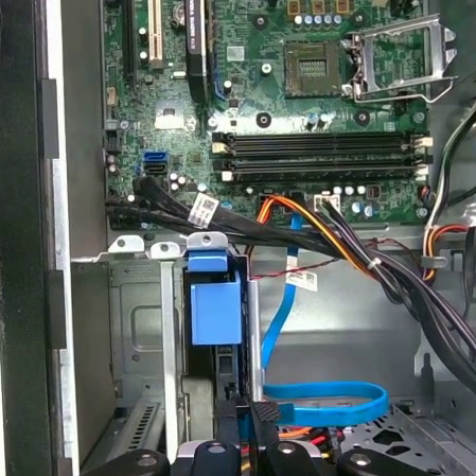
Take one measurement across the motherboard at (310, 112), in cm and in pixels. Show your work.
Actual size ≈ 24.4 cm
Endpoints: (106, 112), (426, 112)
Size in the image = 426 - 106 = 320 px
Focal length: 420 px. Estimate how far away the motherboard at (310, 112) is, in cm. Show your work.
Depth = focal length × actual size / size in the image = 420 × 24.4 / 320 = 32.0 cm
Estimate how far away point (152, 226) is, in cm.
31.5
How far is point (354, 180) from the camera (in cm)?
31.6
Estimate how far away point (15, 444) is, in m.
0.163
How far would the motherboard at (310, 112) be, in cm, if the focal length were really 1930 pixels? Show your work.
Depth = focal length × actual size / size in the image = 1930 × 24.4 / 320 = 147.2 cm
